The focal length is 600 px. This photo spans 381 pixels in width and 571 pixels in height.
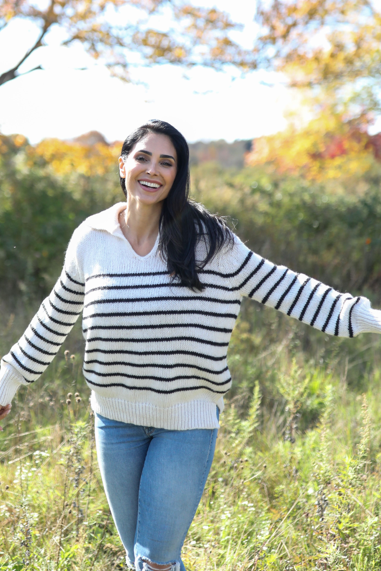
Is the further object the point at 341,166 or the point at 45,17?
the point at 341,166

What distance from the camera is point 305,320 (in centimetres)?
229

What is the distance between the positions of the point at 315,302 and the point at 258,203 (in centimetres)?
647

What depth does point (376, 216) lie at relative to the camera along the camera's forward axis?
8113 millimetres

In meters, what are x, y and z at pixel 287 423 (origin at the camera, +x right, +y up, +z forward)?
(0.61, -0.87, 3.76)

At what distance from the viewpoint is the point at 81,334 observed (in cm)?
530

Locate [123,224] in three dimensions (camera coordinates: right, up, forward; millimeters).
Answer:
(-265, 239, 2368)

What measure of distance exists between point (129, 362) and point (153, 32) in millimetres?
7031

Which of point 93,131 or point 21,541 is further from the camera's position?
point 93,131

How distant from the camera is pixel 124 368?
7.10 ft

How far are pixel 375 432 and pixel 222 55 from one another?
5970 millimetres

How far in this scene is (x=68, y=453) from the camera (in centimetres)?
306

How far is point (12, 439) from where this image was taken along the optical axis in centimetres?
381

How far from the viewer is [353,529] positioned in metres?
2.87

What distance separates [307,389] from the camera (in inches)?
170

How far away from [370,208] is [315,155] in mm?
9600

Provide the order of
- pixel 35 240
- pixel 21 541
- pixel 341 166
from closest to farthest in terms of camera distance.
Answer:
pixel 21 541 < pixel 35 240 < pixel 341 166

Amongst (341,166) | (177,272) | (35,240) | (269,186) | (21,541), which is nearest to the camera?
(177,272)

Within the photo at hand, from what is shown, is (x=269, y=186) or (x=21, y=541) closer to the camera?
(x=21, y=541)

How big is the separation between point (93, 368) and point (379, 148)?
24387 millimetres

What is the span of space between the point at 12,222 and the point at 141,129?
5211 millimetres

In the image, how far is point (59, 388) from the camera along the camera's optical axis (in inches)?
164

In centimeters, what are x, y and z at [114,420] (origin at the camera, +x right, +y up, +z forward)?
(-29, -51, 225)
